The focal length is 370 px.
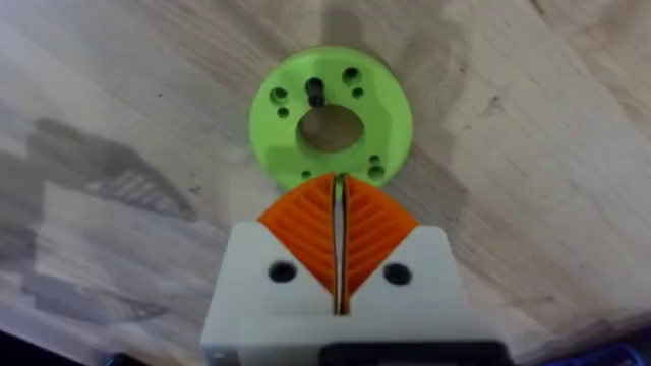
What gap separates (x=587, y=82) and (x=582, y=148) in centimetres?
4.3

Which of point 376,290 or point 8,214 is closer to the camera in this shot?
point 376,290

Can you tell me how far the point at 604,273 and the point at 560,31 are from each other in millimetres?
195

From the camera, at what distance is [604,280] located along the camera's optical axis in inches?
11.14

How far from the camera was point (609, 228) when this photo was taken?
10.12 inches

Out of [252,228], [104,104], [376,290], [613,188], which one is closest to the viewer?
[376,290]

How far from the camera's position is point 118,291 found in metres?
0.293

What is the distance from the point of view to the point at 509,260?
0.895 ft

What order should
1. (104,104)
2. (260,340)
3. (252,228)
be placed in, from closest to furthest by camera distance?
(260,340), (252,228), (104,104)

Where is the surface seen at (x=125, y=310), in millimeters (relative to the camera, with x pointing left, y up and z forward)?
(168, -109, 305)

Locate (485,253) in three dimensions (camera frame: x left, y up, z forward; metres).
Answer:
(-0.113, -0.055, 0.270)

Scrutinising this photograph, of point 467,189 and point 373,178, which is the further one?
point 467,189

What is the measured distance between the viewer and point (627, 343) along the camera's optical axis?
1.005 feet

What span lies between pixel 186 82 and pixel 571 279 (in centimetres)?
30.3

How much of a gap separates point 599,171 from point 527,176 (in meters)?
0.045

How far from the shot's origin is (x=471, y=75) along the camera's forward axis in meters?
0.201

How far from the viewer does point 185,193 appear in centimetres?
24.4

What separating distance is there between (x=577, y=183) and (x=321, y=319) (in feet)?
0.680

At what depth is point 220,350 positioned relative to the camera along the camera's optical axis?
11.0 cm

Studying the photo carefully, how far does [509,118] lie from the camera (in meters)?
0.214

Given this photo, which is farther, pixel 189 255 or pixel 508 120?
pixel 189 255

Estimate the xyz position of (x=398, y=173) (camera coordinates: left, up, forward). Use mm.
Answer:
(-43, 3, 235)

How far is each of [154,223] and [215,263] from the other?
0.173 feet
